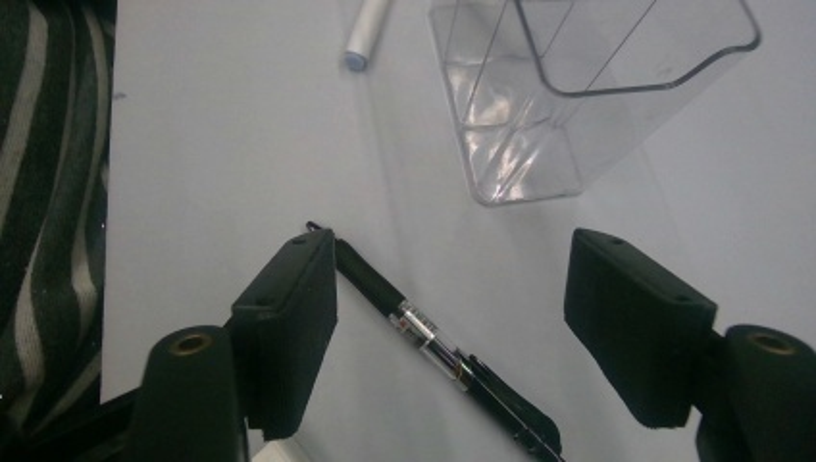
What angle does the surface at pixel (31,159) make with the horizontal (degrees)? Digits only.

55

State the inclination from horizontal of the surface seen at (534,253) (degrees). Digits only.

0

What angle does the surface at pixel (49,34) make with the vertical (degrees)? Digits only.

27

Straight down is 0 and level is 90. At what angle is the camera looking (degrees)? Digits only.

21

